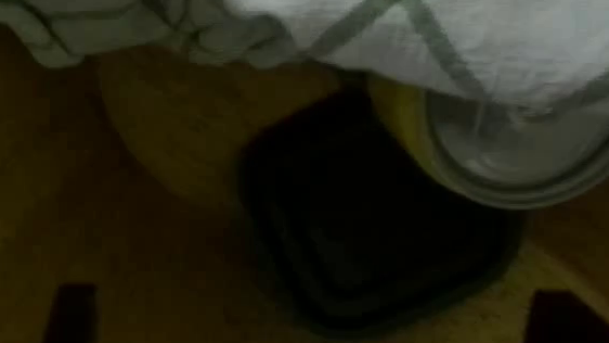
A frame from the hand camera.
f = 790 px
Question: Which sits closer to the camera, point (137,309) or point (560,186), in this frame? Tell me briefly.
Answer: Should be point (560,186).

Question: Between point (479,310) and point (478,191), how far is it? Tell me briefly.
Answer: roughly 119 millimeters

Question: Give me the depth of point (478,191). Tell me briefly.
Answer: 198 millimeters, roughly.

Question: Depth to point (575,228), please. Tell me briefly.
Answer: 303 millimeters or so.

